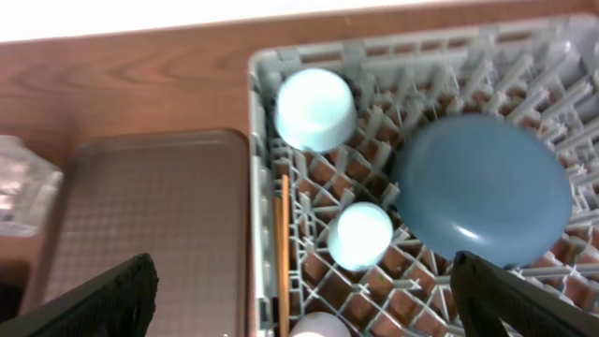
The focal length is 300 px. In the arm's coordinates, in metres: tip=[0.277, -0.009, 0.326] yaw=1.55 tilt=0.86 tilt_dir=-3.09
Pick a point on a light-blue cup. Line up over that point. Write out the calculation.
Light-blue cup: at (483, 202)
Where the gripper would land: (317, 300)
Gap right in the image: about 0.182 m
Gap up in the image: about 0.096 m
Image right, in the arm's axes = (cos(yaw), sin(yaw)) = (cos(1.55), sin(1.55)) = (0.021, 1.000)
Image up, in the arm's axes = (-sin(yaw), cos(yaw)) = (-1.000, 0.021)
Move = gap right * image right + gap up * image up = 0.182 * (0.021, 1.000) + 0.096 * (-1.000, 0.021) = (-0.092, 0.184) m
Goal = tip + move = (0.277, -0.009) + (-0.092, 0.184) = (0.185, 0.175) m
Distance to move = sqrt((-0.092)^2 + 0.184^2) = 0.206 m
Lined up before moving (within 0.02 m)? 0.206 >= 0.02, so no
